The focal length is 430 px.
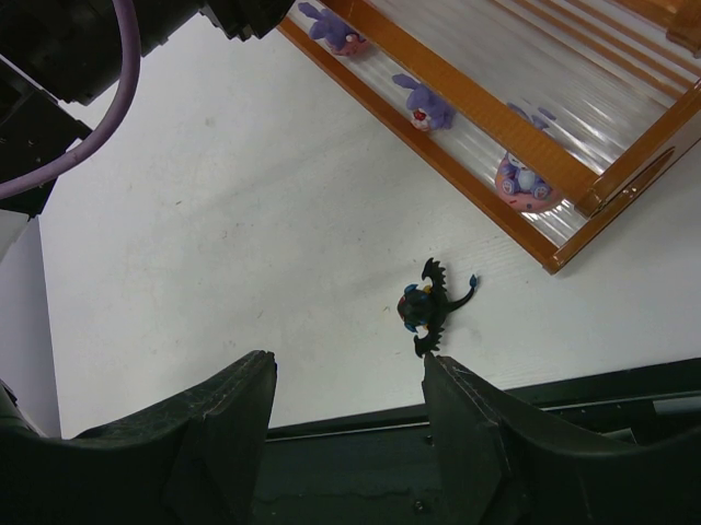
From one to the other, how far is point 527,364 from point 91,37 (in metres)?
0.425

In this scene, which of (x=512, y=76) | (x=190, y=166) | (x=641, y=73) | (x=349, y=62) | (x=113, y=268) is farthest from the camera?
(x=113, y=268)

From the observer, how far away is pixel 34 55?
0.233 meters

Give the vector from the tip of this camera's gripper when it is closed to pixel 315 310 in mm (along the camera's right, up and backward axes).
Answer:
(-36, -41, -376)

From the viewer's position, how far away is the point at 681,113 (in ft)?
0.734

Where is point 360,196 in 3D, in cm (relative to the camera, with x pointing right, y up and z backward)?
(1.5, 7.5, -50.0)

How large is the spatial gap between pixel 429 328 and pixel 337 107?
28.3 cm

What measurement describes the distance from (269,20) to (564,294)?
0.338 meters

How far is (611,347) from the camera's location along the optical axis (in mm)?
379

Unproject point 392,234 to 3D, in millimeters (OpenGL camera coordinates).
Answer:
(49, 29, -481)

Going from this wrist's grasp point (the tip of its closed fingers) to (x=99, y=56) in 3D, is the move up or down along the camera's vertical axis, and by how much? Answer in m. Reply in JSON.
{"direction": "up", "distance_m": 0.137}

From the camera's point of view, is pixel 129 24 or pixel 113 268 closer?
pixel 129 24

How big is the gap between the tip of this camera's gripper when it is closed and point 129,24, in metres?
0.185

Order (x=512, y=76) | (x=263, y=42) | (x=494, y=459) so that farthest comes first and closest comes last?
(x=263, y=42)
(x=512, y=76)
(x=494, y=459)

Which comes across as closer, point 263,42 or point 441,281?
point 441,281

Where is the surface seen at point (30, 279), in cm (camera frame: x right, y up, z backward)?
(-63.6, -3.7, -85.2)

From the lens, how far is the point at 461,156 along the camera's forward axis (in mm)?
442

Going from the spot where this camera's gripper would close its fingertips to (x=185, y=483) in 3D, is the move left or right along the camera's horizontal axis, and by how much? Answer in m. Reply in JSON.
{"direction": "left", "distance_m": 0.018}

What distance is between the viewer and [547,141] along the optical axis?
0.876 ft

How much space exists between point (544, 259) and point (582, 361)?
101 mm

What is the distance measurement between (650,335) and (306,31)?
0.495 metres

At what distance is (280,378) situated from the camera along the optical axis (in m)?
0.108

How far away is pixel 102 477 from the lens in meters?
0.037

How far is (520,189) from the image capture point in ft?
1.293

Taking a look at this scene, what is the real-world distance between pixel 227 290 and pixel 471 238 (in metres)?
0.337

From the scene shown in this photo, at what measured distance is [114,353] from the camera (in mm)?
712

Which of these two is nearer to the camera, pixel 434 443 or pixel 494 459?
pixel 494 459
